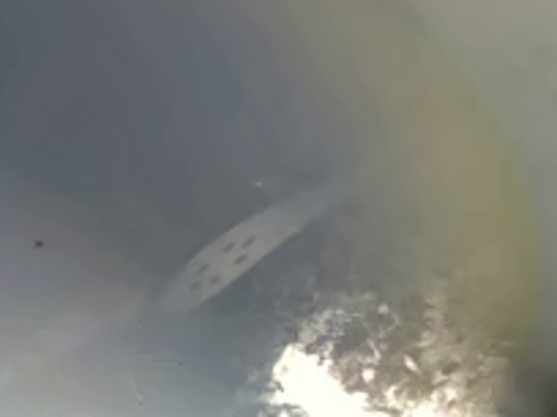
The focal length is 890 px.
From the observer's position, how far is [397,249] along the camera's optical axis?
7.1cm

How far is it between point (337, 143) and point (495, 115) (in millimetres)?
11

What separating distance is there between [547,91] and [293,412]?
0.122 ft

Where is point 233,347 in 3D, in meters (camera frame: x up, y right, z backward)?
(-0.012, -0.004, -0.077)

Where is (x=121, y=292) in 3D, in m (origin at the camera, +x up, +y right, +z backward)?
(-0.007, -0.013, -0.072)

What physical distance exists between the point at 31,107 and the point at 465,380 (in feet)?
0.15

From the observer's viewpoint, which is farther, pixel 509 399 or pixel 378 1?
pixel 509 399

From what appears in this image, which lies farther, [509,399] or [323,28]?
[509,399]

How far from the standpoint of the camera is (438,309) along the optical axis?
2.97 inches

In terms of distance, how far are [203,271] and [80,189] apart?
1.2 centimetres

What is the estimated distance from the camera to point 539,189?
69 mm

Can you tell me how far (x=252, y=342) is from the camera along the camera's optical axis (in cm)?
7.7

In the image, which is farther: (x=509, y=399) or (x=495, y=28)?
(x=509, y=399)

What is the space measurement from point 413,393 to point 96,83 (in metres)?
0.04

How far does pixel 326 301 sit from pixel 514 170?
18 millimetres

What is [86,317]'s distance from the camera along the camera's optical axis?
0.242ft

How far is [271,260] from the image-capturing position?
0.07 metres

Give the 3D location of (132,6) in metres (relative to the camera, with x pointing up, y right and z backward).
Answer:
(0.013, -0.010, -0.057)

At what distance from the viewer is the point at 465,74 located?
0.202 feet

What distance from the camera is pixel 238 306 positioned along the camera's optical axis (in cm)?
7.4

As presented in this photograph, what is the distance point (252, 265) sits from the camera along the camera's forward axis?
0.234 ft
